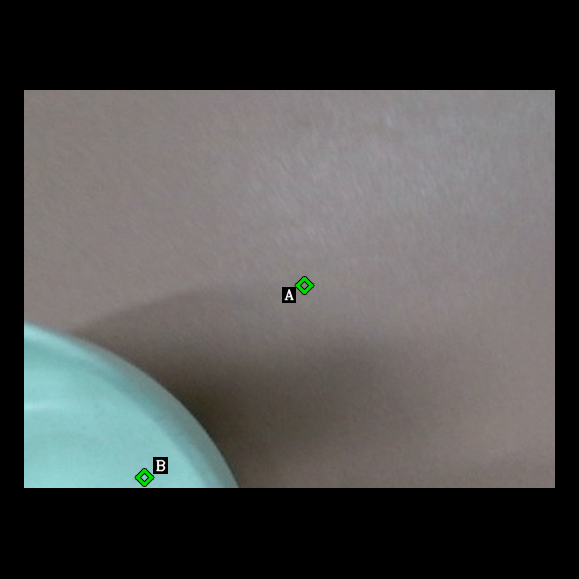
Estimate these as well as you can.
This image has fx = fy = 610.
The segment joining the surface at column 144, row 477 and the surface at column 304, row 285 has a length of seven centimetres.
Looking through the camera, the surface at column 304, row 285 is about eighteen centimetres away.
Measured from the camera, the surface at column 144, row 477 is seventeen centimetres away.
